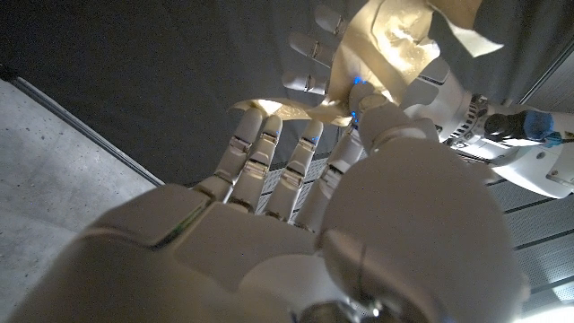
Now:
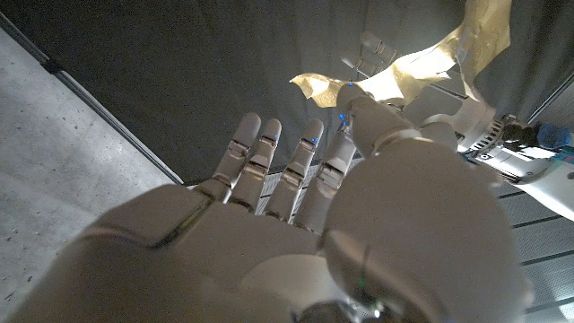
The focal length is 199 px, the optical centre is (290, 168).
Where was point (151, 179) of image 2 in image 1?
[134, 187]
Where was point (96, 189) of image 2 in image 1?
[70, 202]
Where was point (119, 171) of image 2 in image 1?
[97, 181]
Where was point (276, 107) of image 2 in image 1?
hidden
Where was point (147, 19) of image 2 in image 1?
[105, 16]
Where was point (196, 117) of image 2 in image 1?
[174, 120]
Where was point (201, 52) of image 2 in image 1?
[170, 51]
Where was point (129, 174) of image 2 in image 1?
[109, 183]
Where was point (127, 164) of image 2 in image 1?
[106, 173]
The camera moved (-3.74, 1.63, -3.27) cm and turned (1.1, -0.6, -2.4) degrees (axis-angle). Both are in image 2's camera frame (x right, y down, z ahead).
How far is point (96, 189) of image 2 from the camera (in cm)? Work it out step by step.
Same point in image 1: (70, 202)
Lens distortion: small
Without the rotation = (70, 202) rotated by (-1.1, 0.6, 2.4) degrees = (73, 196)
Parallax in x = 73 - 96 = -23 px
Pixels from centre = 73 - 290 = -217 px
Depth = (focal length · move right - pixels from centre · move ahead) / parallax = (199 · (-3.74) - (-217) · (-3.27)) / (-23) = (-744.26 - 709.59) / (-23) = -1453.85 / (-23) = 63.2 cm
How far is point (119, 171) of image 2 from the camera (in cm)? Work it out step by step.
Same point in image 1: (97, 181)
Lens distortion: small
Without the rotation = (97, 181) rotated by (-1.1, 0.6, 2.4) degrees = (100, 177)
Parallax in x = 100 - 119 = -19 px
Pixels from centre = 100 - 290 = -190 px
Depth = (focal length · move right - pixels from centre · move ahead) / parallax = (199 · (-3.74) - (-190) · (-3.27)) / (-19) = (-744.26 - 621.3) / (-19) = -1365.56 / (-19) = 71.9 cm
